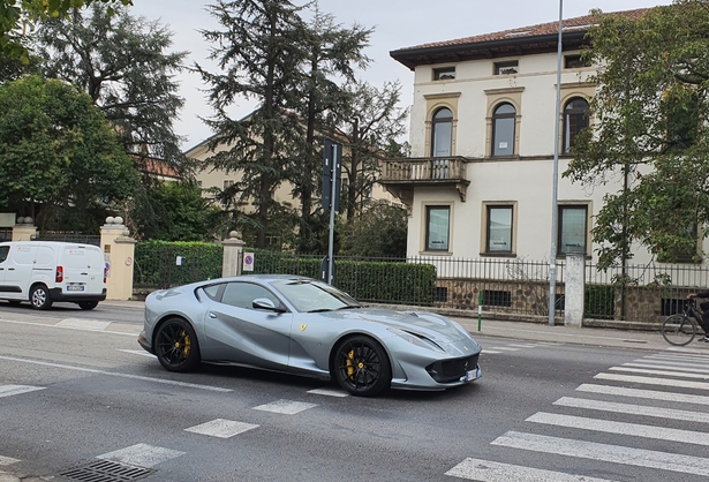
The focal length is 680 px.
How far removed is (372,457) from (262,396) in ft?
8.15

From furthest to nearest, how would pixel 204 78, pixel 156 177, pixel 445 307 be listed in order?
1. pixel 156 177
2. pixel 204 78
3. pixel 445 307

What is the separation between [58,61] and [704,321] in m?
35.9

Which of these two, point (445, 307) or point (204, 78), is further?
point (204, 78)

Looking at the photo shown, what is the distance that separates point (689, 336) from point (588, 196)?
12358 mm

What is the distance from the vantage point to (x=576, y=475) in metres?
4.91

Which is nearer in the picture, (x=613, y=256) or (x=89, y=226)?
(x=613, y=256)

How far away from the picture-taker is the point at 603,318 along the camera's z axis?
21.9 metres

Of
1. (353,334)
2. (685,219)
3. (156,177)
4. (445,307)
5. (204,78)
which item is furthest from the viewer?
(156,177)

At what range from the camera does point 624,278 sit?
68.8ft

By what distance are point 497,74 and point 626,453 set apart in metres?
25.2

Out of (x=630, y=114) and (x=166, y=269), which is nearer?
(x=630, y=114)

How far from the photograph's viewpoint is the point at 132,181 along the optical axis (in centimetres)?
3475

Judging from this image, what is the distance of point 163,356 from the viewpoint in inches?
352

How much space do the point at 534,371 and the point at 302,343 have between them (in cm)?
374

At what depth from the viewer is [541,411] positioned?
277 inches

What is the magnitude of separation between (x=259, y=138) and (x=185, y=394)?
32.4m

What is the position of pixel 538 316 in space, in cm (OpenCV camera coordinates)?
(579, 237, 2133)

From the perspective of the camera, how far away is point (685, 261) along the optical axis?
24557 mm

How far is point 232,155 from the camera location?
3429 centimetres

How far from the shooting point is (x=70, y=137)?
30.4 meters

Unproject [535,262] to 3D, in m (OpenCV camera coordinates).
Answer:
(7.23, 0.85, 27.14)

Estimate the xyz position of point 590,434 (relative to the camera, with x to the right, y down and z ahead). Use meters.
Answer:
(2.12, 1.73, 6.09)
